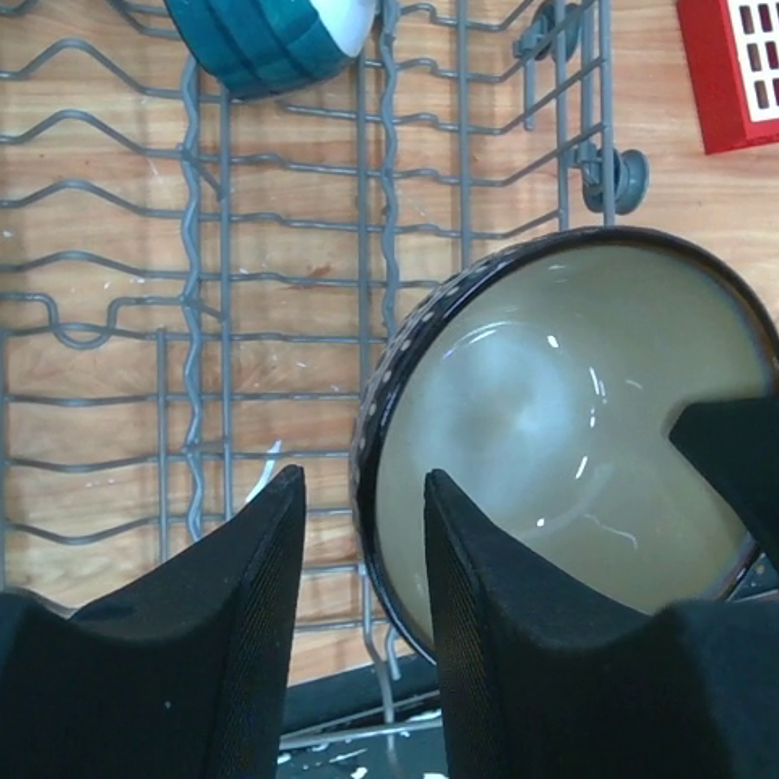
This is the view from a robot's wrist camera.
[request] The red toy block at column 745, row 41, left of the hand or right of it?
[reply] right
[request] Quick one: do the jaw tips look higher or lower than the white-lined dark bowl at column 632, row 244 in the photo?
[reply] lower
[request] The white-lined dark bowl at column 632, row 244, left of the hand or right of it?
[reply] right
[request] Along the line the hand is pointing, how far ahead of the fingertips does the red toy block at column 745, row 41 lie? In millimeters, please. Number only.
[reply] 340
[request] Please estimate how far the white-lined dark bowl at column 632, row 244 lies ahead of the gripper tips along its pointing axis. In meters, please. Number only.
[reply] 0.040
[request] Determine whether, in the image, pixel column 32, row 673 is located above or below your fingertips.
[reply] below
